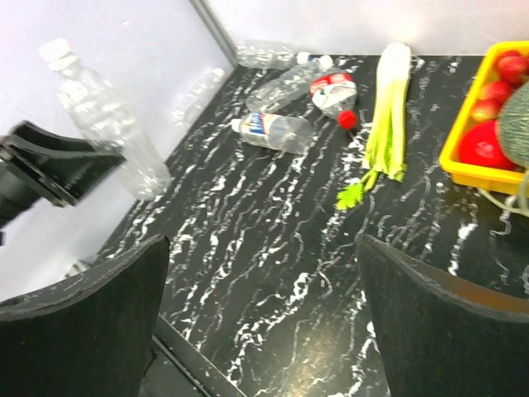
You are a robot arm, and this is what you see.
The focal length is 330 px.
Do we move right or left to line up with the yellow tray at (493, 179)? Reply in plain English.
Looks like right.
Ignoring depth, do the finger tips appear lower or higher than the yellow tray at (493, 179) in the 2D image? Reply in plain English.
In the 2D image, the finger tips appear lower than the yellow tray at (493, 179).
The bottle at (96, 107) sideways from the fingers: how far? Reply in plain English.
Maybe 20.3 cm left.
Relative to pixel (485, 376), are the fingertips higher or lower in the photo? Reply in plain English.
The fingertips are higher in the photo.
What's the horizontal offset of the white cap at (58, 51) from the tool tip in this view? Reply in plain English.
From here, 23.2 cm left.
